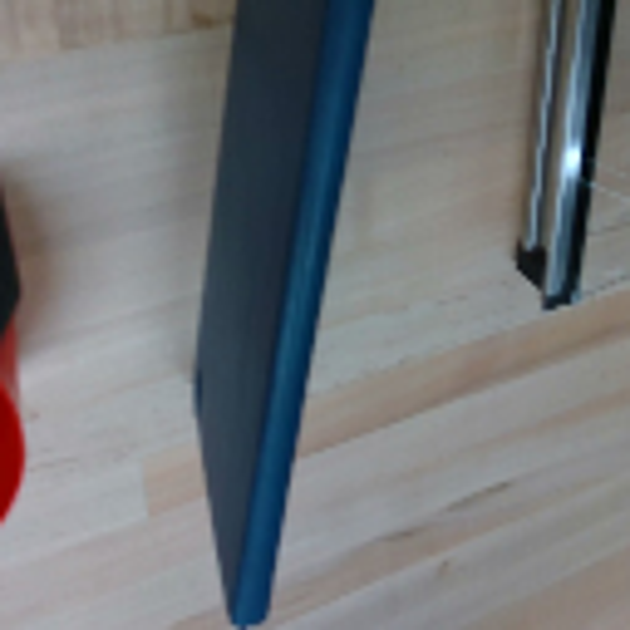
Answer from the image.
Need depth of the red cup at (12, 445) from the camera. Roughly is fine.
Answer:
11 inches
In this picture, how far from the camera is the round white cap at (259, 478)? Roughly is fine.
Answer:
This image doesn't seem to have a round white cap in it.
